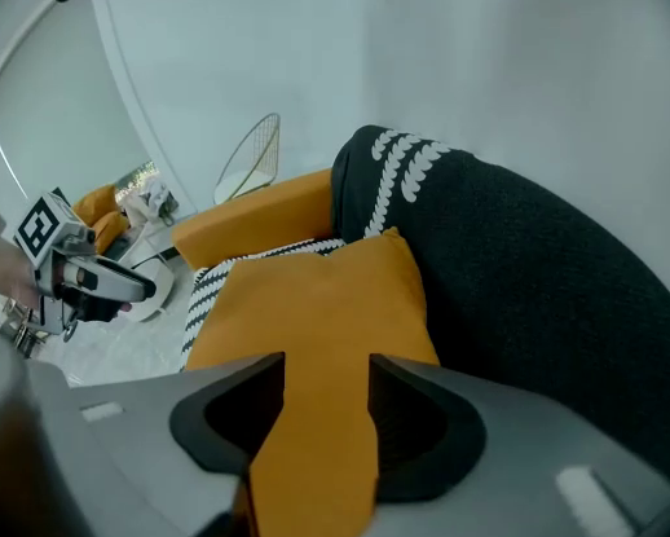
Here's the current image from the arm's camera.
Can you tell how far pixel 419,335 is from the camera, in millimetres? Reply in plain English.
The picture puts pixel 419,335 at a depth of 209 mm.

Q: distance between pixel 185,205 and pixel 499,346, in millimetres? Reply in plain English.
A straight line from pixel 185,205 to pixel 499,346 would be 1937 mm long.

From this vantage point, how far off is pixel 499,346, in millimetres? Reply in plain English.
The camera is separated from pixel 499,346 by 192 mm.

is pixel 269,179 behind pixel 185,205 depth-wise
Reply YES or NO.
NO.

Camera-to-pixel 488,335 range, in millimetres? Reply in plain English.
Pixel 488,335 lies at roughly 207 mm from the camera.

